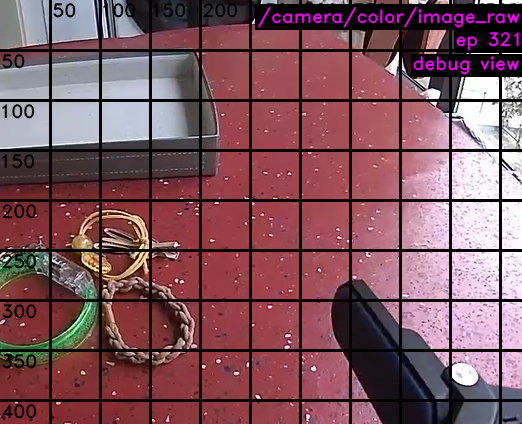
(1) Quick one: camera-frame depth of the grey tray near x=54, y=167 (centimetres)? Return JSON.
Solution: {"estimate_cm": 29.4}
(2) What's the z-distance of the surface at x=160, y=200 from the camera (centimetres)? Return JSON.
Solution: {"estimate_cm": 30.5}
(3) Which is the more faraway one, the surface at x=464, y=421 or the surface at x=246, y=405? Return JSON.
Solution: {"estimate": "surface at x=246, y=405"}
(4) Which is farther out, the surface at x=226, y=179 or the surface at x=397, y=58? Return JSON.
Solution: {"estimate": "surface at x=397, y=58"}
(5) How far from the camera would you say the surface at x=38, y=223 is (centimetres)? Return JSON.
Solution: {"estimate_cm": 27.1}
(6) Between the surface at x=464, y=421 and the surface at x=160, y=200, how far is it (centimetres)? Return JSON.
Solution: {"estimate_cm": 27.0}
